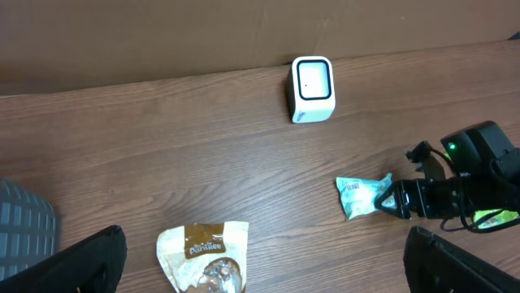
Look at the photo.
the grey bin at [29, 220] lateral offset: Left by 320 mm.
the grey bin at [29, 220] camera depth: 359 mm.
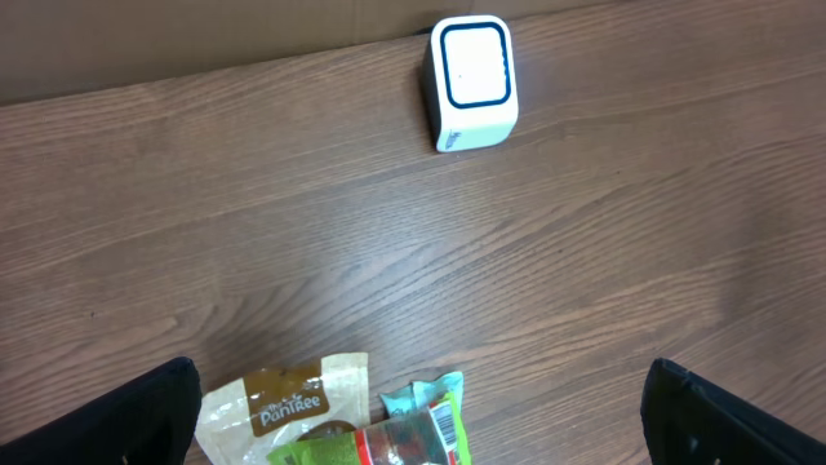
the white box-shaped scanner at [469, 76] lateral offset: Right by 56 mm.
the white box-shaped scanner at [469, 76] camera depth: 440 mm.
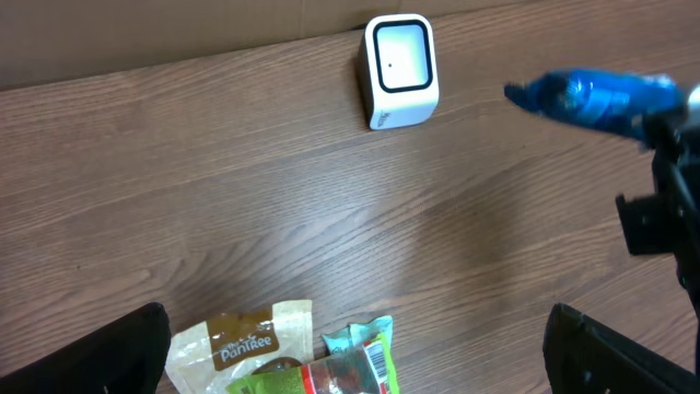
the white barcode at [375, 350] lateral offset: Right by 25 mm.
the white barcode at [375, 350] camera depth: 380 mm.
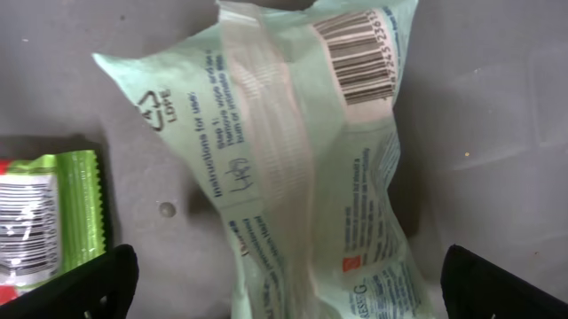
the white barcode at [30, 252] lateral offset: Left by 87 mm.
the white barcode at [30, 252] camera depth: 98 mm.
